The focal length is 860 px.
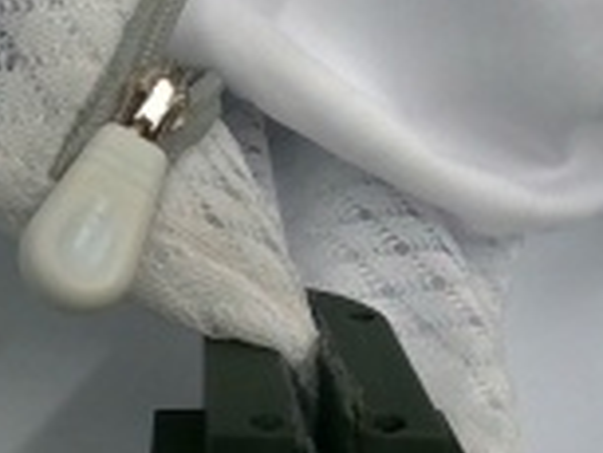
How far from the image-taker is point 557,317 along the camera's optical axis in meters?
0.141

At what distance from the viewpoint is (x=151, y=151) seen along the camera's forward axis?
0.074 m

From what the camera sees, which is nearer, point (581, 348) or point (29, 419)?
point (29, 419)

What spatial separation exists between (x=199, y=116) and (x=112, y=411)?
0.155 feet

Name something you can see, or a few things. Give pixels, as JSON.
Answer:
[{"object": "mesh", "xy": [313, 273]}]

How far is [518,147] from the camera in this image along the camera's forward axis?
0.109 metres

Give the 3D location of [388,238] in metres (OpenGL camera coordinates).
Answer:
(0.010, -0.002, -0.106)

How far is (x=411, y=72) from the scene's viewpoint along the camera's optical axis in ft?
0.343

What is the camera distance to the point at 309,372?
0.283 feet

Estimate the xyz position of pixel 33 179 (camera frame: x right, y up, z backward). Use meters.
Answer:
(-0.024, 0.004, -0.077)

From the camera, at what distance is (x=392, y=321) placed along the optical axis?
10.3 cm

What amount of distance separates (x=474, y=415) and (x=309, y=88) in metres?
0.042

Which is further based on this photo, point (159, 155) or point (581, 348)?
point (581, 348)

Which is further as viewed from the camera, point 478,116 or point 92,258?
point 478,116

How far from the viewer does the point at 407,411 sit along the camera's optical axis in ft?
0.250

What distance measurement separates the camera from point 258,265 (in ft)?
0.281

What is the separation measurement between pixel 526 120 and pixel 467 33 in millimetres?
13
